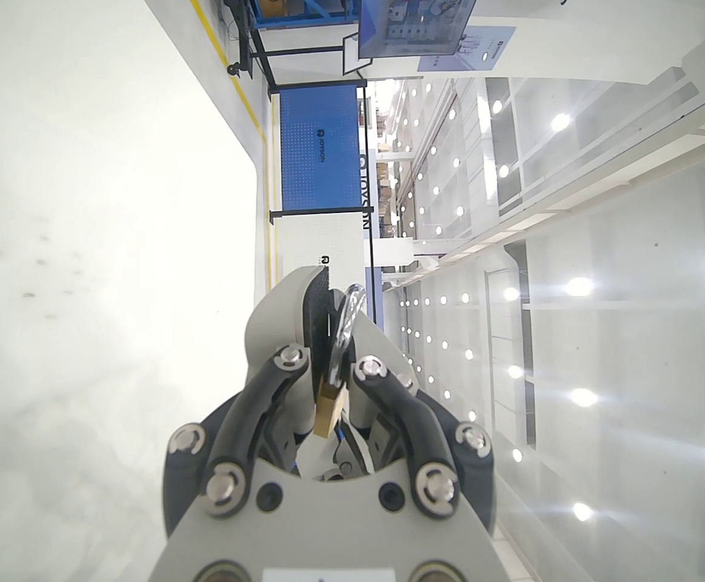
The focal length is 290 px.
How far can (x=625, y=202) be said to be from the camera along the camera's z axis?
16.826 ft

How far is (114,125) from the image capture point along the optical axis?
0.246 metres

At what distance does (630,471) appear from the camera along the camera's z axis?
4.770m

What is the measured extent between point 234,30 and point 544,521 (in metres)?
9.921

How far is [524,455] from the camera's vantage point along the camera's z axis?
22.719 ft

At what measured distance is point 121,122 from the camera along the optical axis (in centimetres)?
25.5

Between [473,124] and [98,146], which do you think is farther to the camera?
[473,124]

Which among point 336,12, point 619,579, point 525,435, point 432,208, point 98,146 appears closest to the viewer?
point 98,146

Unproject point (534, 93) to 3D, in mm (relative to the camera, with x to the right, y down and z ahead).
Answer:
(3635, -3956, 5729)

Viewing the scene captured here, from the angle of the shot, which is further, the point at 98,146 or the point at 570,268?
the point at 570,268

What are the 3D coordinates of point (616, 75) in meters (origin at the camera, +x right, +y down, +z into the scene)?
(2.985, -2.433, 3.099)

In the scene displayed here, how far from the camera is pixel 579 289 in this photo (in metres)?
5.919

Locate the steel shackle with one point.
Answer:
[347, 318]

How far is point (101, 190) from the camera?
23.4 cm

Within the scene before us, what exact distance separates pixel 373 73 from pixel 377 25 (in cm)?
117.9

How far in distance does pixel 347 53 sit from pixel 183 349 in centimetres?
306.4

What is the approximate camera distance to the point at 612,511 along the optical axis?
4933mm

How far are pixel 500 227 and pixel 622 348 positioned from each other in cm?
358.8
